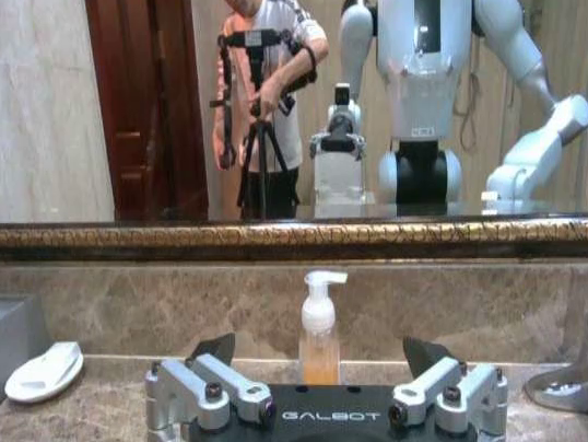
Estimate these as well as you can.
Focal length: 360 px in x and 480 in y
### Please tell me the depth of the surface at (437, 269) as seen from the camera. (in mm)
Close to 512 mm.

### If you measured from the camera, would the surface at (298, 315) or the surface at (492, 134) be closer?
That would be the surface at (298, 315).

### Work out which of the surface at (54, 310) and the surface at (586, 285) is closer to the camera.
Looks like the surface at (586, 285).

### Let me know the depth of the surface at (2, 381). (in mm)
Depth: 519 mm.

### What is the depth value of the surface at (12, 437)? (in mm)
About 458 mm from the camera.

